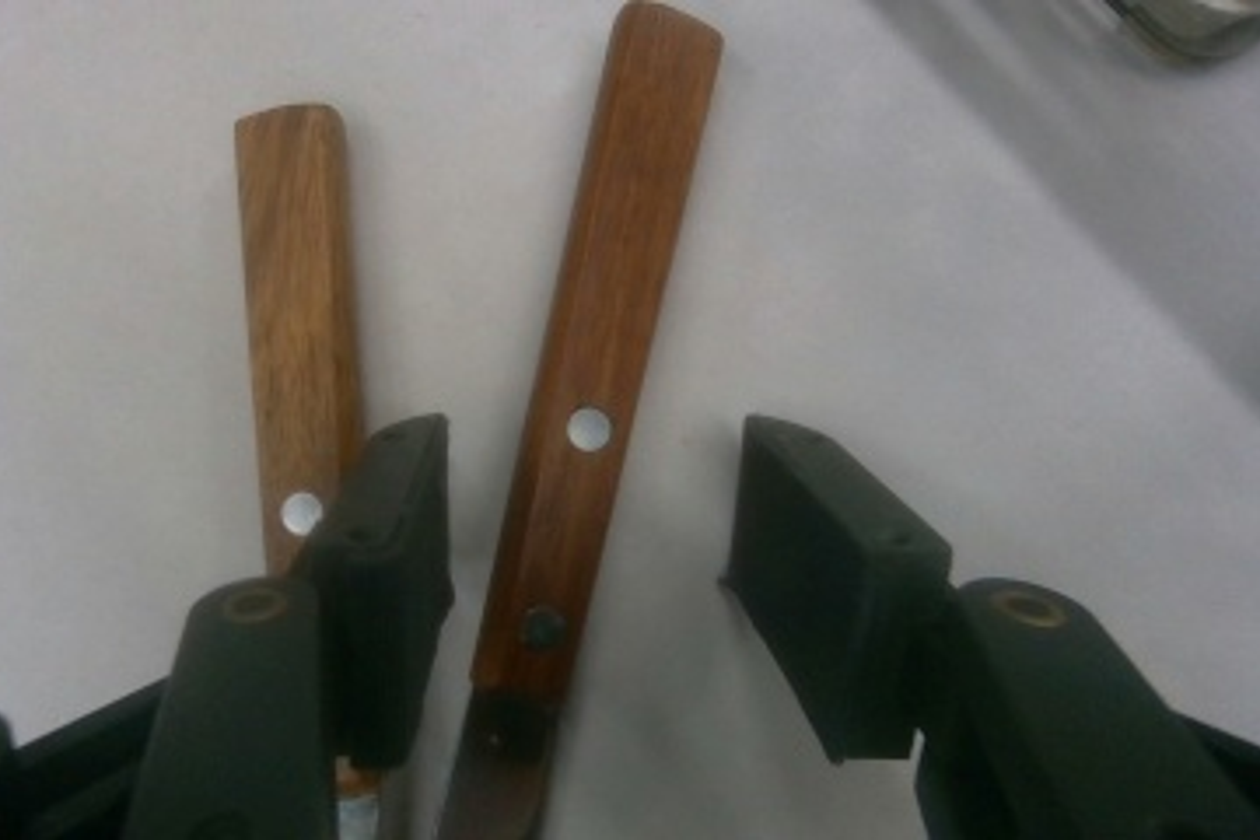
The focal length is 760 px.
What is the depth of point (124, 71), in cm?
12.7
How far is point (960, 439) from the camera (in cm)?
10.9
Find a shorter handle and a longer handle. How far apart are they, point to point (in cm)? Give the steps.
Shorter handle: pixel (299, 316), depth ≈ 10.8 cm
Longer handle: pixel (596, 369), depth ≈ 10.4 cm
Difference in the image plane ≈ 4.3 cm
Depth difference = 10.8 − 10.4 = 0.4 cm
Distance = √(difference in the image plane² + depth difference²) = √(4.3² + 0.4²) = 4.3 cm
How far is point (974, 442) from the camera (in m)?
0.11
